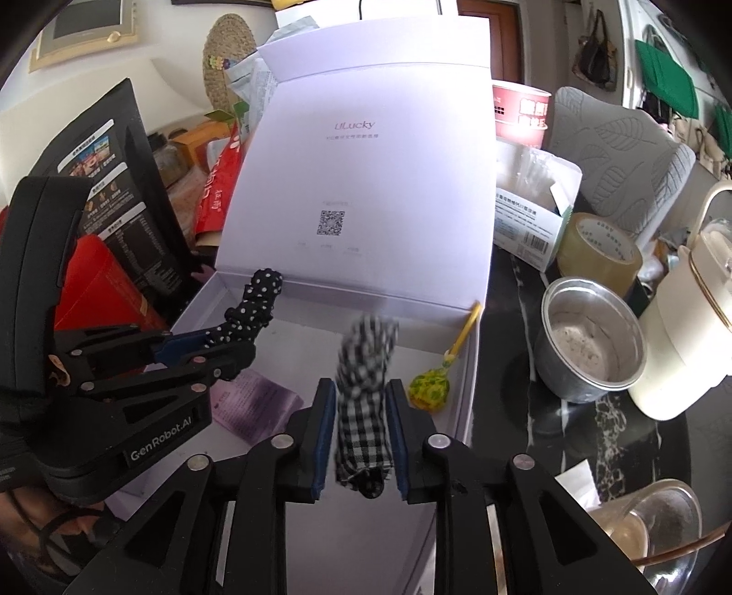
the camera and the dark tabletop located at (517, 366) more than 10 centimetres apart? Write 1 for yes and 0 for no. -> 1
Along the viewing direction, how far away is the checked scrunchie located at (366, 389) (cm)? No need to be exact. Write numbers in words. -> eleven centimetres
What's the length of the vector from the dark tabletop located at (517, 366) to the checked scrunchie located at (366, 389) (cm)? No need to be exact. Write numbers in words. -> fifteen centimetres
